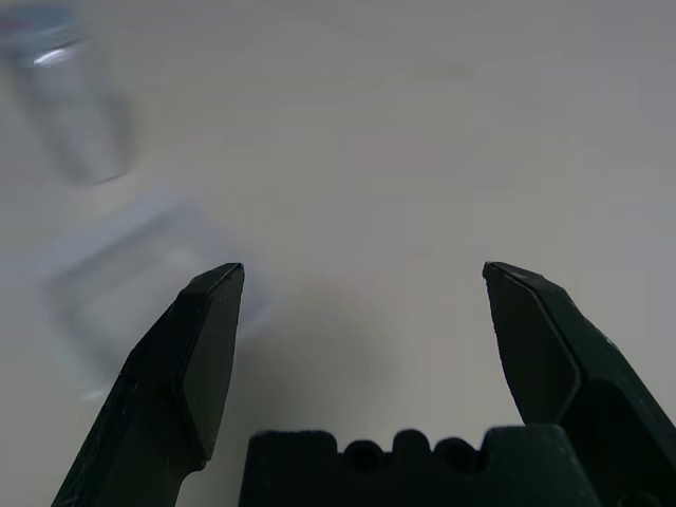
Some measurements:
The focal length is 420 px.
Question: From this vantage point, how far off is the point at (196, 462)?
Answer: 8.7 cm

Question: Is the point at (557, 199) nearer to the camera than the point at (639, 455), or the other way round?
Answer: the point at (639, 455)

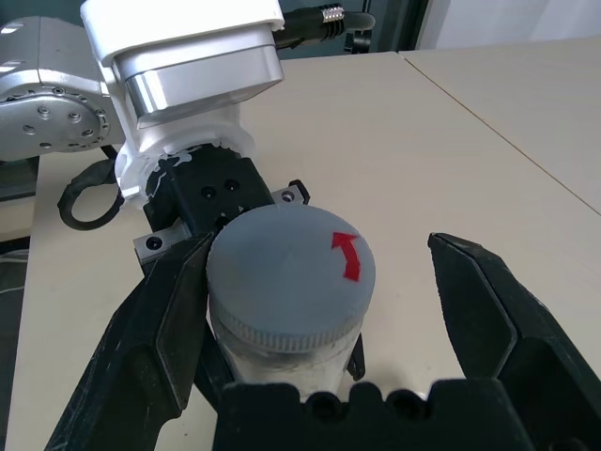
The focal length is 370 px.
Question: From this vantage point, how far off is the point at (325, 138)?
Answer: 52.3 cm

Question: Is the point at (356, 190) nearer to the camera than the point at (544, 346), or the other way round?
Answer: the point at (544, 346)

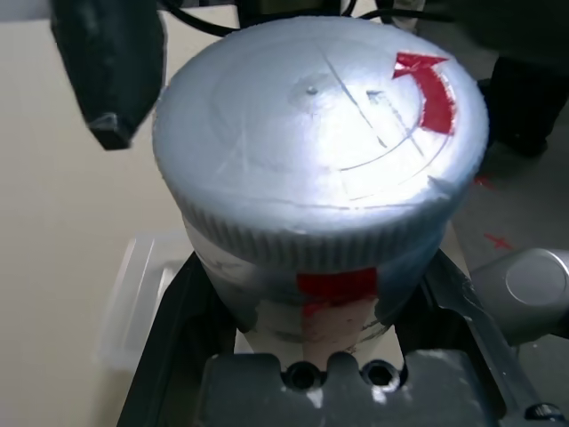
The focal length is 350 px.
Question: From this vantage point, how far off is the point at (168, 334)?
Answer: 7.6 cm

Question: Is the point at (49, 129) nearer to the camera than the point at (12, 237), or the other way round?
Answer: the point at (12, 237)

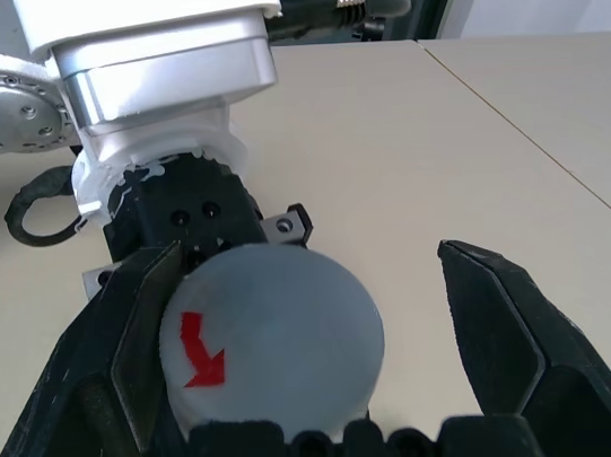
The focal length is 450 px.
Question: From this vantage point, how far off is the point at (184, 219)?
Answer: 14.1 cm

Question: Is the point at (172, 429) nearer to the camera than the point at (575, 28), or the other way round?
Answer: the point at (172, 429)

